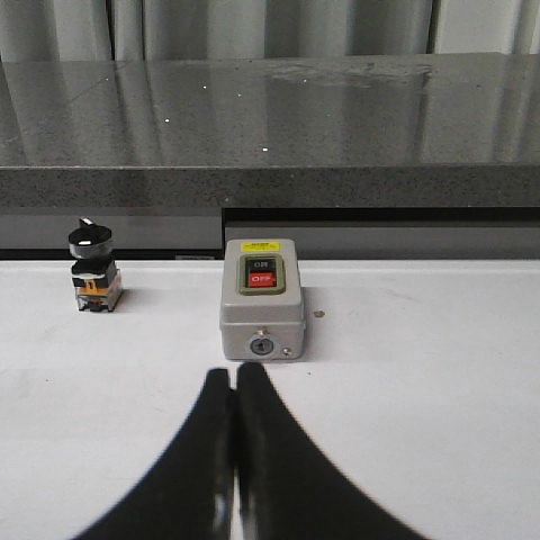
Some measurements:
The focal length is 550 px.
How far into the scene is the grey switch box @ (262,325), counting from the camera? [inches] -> Approx. 14.9 in
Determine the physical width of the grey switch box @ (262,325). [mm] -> Approx. 55 mm
